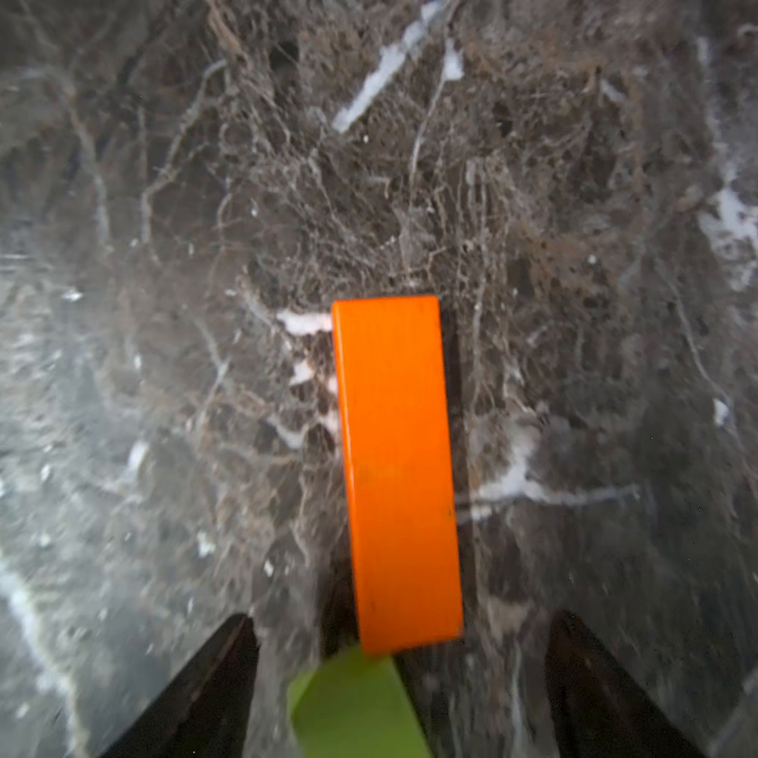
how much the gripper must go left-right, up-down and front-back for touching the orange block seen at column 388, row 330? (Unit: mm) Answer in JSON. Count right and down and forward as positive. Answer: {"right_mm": -2, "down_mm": -50, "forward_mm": 45}
